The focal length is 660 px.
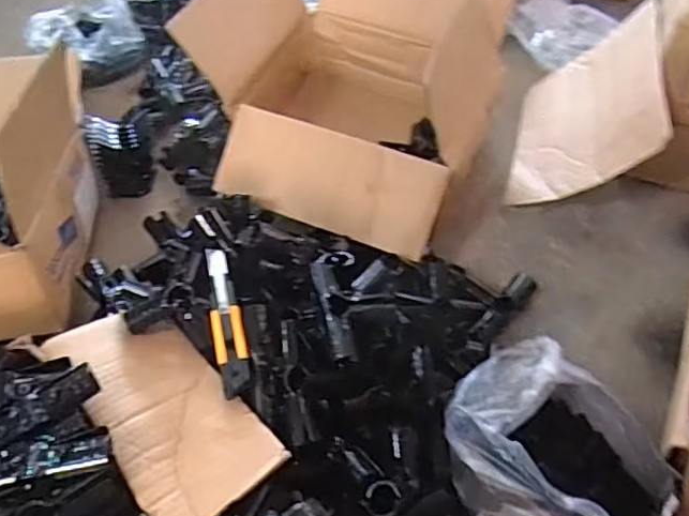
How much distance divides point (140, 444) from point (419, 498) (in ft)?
0.916

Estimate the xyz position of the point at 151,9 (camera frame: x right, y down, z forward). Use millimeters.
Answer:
(-389, -502, 1307)

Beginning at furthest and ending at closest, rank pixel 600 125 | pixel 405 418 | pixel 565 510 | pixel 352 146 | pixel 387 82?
pixel 387 82 > pixel 600 125 > pixel 352 146 > pixel 405 418 > pixel 565 510

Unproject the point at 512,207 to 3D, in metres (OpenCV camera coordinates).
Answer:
(0.262, -0.080, 1.042)

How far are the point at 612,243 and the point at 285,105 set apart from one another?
0.594 meters

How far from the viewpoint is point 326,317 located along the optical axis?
707mm

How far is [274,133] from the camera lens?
0.911 meters

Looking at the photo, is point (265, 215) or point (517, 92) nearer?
point (265, 215)

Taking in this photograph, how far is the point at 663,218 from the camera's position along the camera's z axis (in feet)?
3.438

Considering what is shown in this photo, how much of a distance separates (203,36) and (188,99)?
208 millimetres

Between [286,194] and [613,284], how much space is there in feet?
1.579

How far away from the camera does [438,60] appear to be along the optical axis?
871mm

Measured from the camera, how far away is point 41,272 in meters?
0.754

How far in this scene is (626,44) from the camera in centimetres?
105.0

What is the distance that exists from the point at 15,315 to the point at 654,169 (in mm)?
949

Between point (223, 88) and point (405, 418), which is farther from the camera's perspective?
point (223, 88)

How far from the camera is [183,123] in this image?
1066 millimetres

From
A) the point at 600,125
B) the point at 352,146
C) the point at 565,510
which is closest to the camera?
the point at 565,510

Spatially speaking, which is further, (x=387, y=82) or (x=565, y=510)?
(x=387, y=82)

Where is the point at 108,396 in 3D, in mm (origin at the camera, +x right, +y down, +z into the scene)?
(-237, 139, 662)

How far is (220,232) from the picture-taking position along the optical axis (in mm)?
789

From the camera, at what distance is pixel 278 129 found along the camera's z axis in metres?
0.910

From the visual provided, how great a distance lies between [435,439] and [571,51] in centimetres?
85.1
